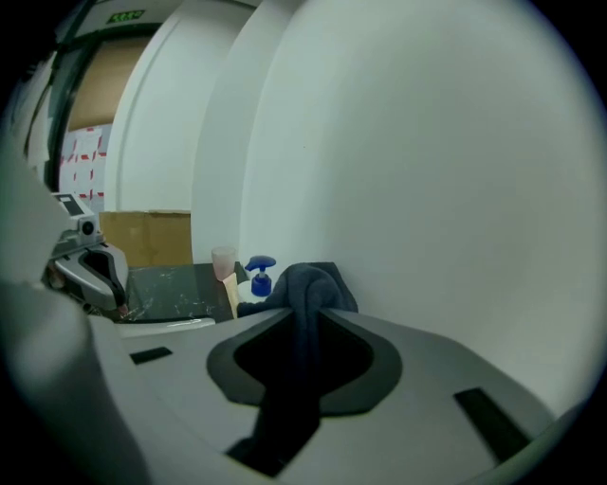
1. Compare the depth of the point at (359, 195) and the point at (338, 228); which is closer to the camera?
Looking at the point at (359, 195) and the point at (338, 228), the camera sits closer to the point at (359, 195).
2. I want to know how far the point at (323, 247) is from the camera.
The point at (323, 247) sits 17.4 centimeters from the camera.
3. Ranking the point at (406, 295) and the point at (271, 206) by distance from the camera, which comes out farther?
When the point at (406, 295) and the point at (271, 206) are compared by camera distance, the farther is the point at (271, 206).
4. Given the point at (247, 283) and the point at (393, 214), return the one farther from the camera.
Between the point at (247, 283) and the point at (393, 214), the object deeper in the scene is the point at (247, 283).
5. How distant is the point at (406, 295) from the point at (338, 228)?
Taking depth into account, the point at (338, 228) and the point at (406, 295) are 9.3 centimeters apart.
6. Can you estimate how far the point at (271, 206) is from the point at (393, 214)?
Straight-line distance, the point at (393, 214) to the point at (271, 206): 25.5 centimeters.
